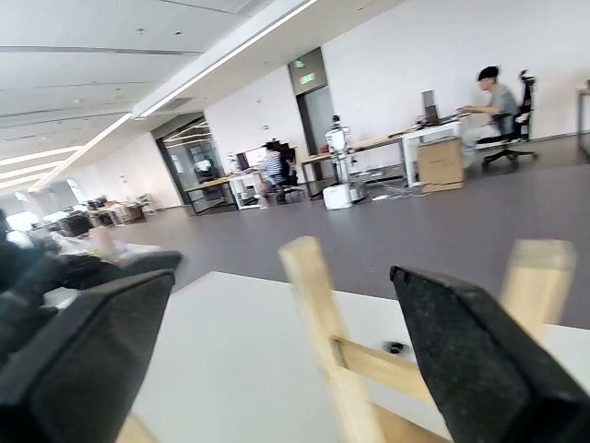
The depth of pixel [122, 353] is 7 centimetres.
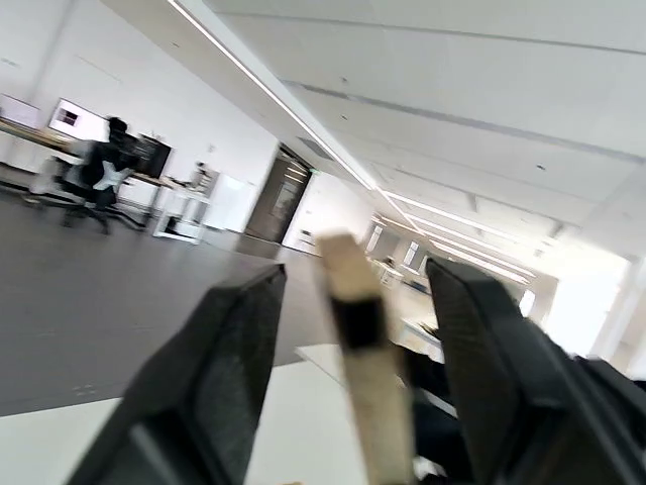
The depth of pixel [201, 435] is 5 centimetres.
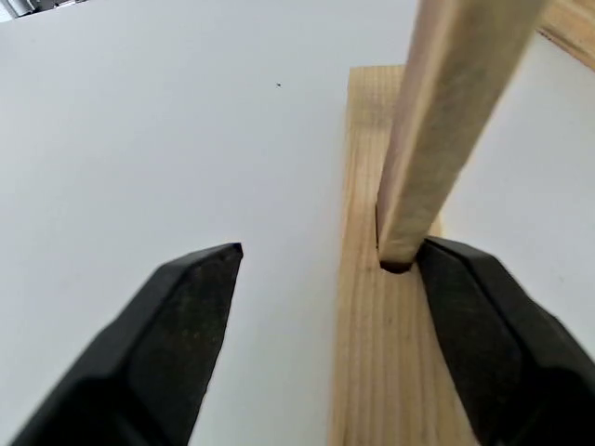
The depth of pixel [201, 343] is 7 centimetres.
